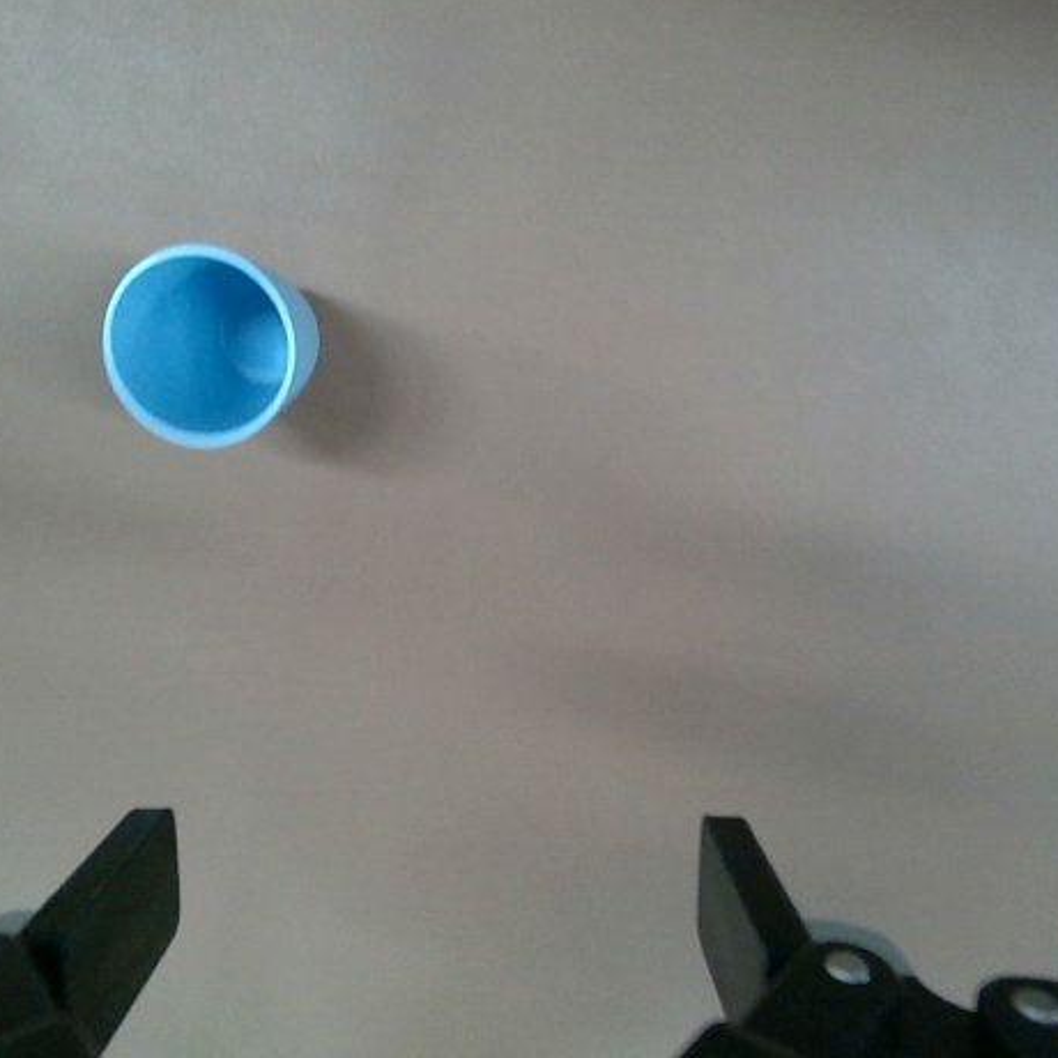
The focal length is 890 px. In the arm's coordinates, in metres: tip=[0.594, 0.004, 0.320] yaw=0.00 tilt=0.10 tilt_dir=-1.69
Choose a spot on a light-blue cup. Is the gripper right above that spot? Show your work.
Light-blue cup: at (210, 343)
Going straight down, the gripper lands at: (485, 496)
Offset right in the image ≈ -0.136 m
Offset up in the image ≈ 0.083 m
Image right, in the arm's axes = (cos(yaw), sin(yaw)) = (cos(0.00), sin(0.00)) = (1.000, 0.000)
Image up, in the arm's axes = (-sin(yaw), cos(yaw)) = (0.000, 1.000)
Move = offset right · image right + offset up · image up = -0.136 · (1.000, 0.000) + 0.083 · (0.000, 1.000) = (-0.136, 0.083) m
Goal = tip + move = (0.594, 0.004) + (-0.136, 0.083) = (0.458, 0.087) m
Distance to move = √((-0.136)² + 0.083²) = 0.159 m
Lined up (within 0.02 m)? 0.159 ≥ 0.02, so no
